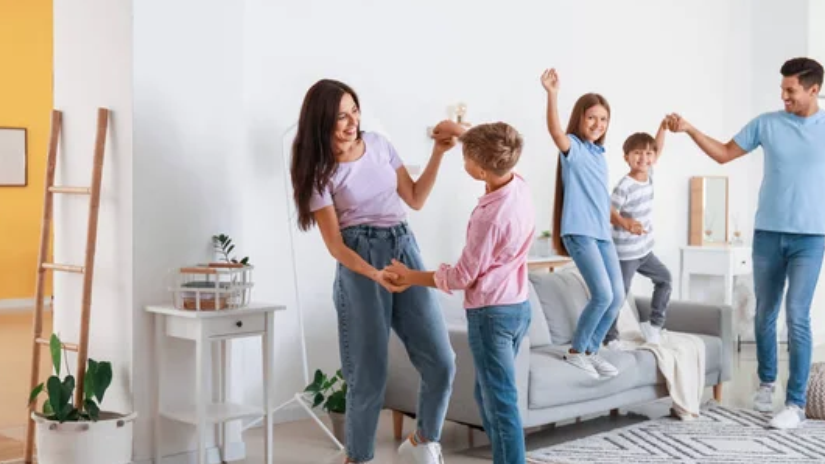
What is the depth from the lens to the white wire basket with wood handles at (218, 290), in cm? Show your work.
Edge pixels: (173, 285), (252, 285)
Actual span across the view ~ 29.7 cm
Span in the image = 252 - 173 = 79 px
Focal length ~ 1170 px
Distance = focal length * actual span / span in the image = 1170 * 29.7 / 79 = 439.9 cm
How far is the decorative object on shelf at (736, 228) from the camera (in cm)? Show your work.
Edge pixels: (737, 212), (737, 245)
Actual span across the view ~ 25.6 cm
Span in the image = 245 - 212 = 33 px
Distance = focal length * actual span / span in the image = 1170 * 25.6 / 33 = 907.6 cm
